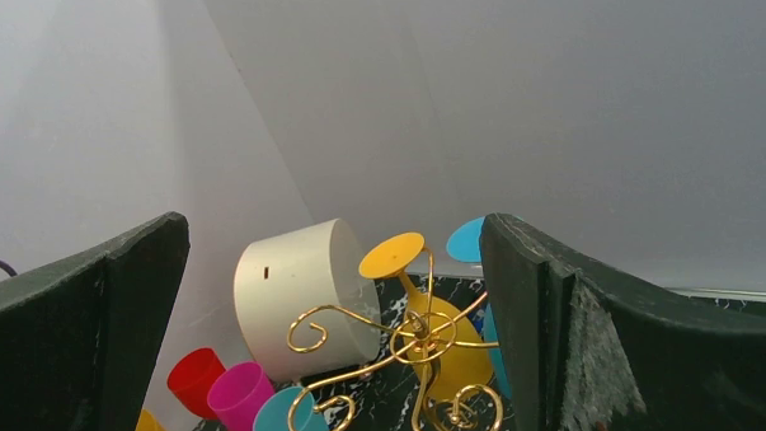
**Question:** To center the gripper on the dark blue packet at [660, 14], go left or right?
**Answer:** not found

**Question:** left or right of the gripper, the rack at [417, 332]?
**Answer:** right

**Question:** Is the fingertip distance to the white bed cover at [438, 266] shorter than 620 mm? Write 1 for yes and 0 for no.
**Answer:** white bed cover not visible

